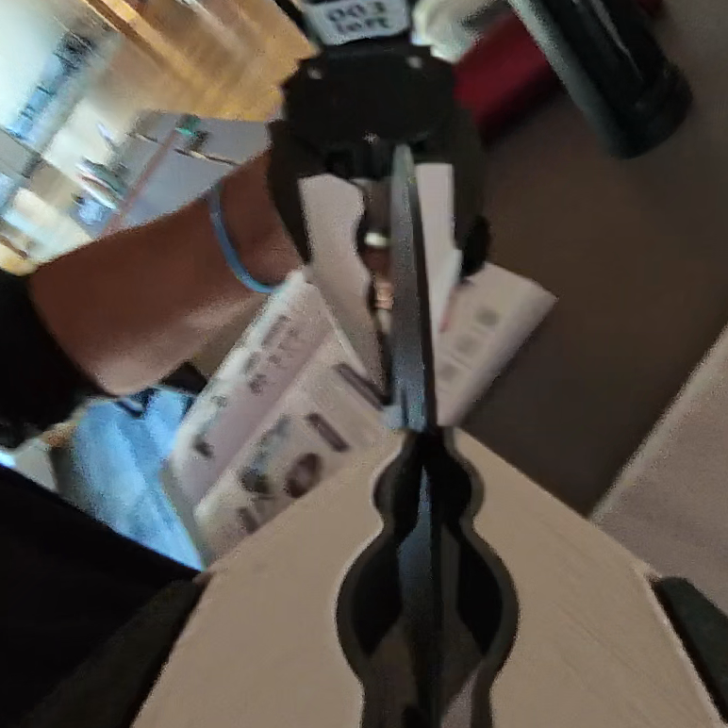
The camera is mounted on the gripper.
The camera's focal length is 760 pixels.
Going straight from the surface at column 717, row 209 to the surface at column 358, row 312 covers 8.6 inches.
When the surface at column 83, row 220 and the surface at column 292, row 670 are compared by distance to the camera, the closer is the surface at column 292, row 670.
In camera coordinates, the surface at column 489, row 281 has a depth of 20.3 inches.
